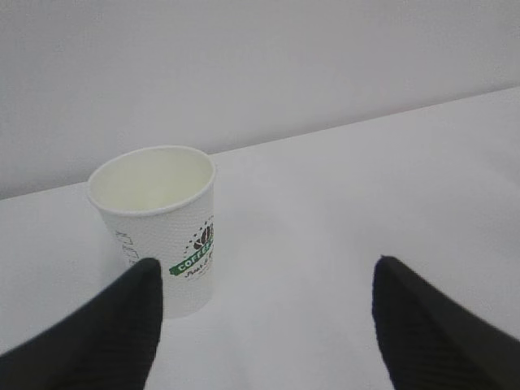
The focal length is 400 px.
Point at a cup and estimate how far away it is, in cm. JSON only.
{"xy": [158, 228], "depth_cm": 25.4}
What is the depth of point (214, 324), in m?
0.312
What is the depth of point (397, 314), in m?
0.101
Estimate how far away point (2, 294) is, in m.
0.349
